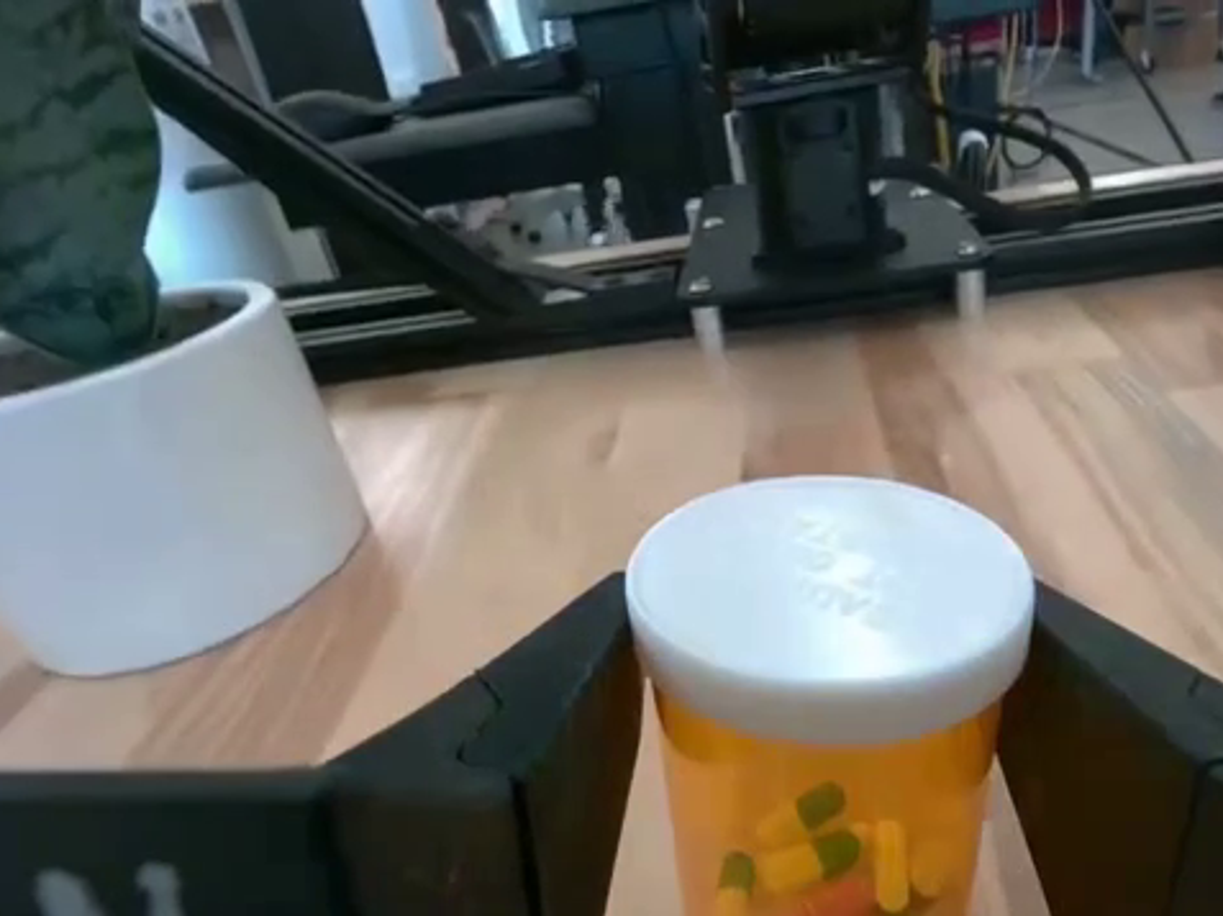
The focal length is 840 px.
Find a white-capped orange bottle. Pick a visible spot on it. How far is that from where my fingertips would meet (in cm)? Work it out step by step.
Where the fingertips would meet: at (799, 603), depth ≈ 10.9 cm
White-capped orange bottle: at (831, 591), depth ≈ 8.6 cm
Forward = object depth − fingertip depth = 8.6 − 10.9 = -2.3 cm
Right of the fingertips ≈ 0.1 cm
Down from the fingertips ≈ -0.5 cm
Straight-line distance = √(forward² + right² + down²) = √((-2.3)² + 0.1² + (-0.5)²) = 2.4 cm
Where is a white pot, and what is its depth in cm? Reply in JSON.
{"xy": [137, 499], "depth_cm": 19.5}
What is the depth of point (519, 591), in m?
0.219
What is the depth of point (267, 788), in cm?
3.6
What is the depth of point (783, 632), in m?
0.080
